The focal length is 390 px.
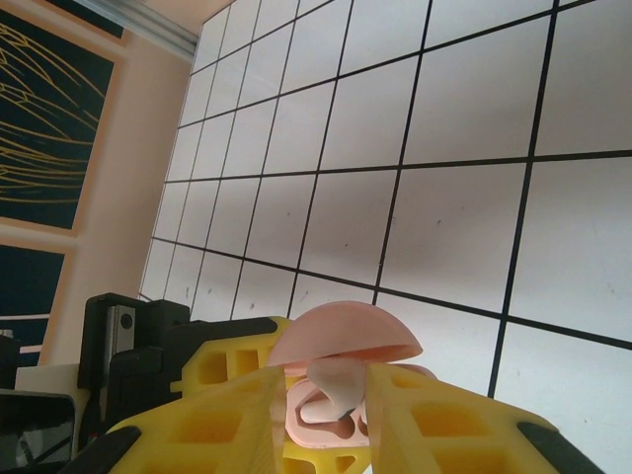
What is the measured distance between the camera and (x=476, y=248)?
0.846 feet

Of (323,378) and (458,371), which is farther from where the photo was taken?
(458,371)

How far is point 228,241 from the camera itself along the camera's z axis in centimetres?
49.2

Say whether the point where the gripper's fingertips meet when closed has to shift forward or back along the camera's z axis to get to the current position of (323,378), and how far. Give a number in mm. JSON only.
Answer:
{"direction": "forward", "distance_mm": 19}

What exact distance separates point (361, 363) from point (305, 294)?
0.259 metres

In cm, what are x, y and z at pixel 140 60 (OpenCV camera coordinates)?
(-32.6, -33.6, 72.1)

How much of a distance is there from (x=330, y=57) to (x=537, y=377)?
0.352 m

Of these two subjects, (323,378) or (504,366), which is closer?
(323,378)

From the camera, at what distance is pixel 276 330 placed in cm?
13.5

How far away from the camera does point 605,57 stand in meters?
0.224

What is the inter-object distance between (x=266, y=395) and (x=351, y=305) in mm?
45

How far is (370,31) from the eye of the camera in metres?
0.375

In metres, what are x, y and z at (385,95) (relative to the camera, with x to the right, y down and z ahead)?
(0.062, -0.129, 0.344)

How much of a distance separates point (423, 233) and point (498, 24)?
0.523 feet

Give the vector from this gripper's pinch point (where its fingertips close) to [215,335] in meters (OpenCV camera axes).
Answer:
(-0.036, -0.002, 0.041)

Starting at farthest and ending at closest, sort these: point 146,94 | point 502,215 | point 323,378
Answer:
point 146,94 → point 502,215 → point 323,378

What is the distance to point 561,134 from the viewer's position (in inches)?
9.18

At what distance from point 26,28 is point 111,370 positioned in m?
0.720

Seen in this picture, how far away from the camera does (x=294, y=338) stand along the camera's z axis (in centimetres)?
11.4

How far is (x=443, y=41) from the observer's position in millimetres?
309

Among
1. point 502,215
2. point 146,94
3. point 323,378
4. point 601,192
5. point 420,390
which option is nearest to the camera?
point 420,390

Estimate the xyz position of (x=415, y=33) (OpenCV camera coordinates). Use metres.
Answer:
(0.086, -0.179, 0.333)

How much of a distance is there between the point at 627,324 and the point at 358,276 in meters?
0.180

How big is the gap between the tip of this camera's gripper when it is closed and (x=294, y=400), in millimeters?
36

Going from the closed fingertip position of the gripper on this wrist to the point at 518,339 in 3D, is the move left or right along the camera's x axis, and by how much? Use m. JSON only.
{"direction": "right", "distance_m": 0.118}

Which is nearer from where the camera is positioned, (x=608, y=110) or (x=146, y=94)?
(x=608, y=110)

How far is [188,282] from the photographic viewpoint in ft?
1.809
